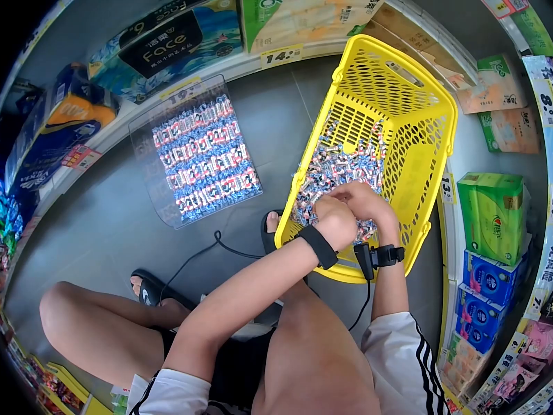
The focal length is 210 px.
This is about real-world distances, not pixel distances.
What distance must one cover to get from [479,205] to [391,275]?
0.415 m

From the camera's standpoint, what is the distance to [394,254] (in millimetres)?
307

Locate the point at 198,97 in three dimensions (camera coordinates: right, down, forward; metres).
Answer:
(-0.213, -0.290, 0.484)

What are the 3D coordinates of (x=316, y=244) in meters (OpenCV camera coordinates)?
(0.053, 0.049, 0.278)

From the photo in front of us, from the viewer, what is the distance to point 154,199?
53.6 cm

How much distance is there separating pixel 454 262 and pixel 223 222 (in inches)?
30.81

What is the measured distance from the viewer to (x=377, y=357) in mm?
248

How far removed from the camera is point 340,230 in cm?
28.8

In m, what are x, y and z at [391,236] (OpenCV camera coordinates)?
(0.189, 0.047, 0.313)

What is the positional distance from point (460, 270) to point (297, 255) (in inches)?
27.75

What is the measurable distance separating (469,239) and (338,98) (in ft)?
2.071

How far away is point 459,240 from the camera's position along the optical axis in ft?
1.681

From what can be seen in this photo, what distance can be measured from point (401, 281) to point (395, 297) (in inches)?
1.20

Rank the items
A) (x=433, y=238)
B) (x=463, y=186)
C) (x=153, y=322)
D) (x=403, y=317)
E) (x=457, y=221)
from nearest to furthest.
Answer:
(x=403, y=317), (x=153, y=322), (x=463, y=186), (x=457, y=221), (x=433, y=238)

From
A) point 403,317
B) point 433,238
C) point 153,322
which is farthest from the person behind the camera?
point 433,238

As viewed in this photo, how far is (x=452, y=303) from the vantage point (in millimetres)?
569

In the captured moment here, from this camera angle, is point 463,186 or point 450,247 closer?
point 463,186

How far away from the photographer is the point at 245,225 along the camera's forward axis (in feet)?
1.916

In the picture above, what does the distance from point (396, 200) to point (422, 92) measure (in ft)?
0.951

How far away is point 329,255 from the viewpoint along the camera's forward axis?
278 millimetres

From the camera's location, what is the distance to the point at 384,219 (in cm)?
32.1

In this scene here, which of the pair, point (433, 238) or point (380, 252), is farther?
point (433, 238)
